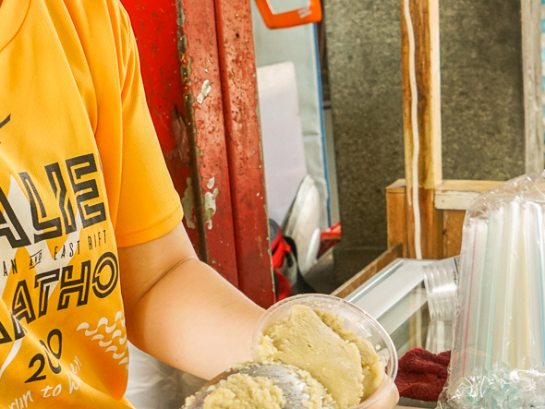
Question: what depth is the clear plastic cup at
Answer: About 90.7 cm.

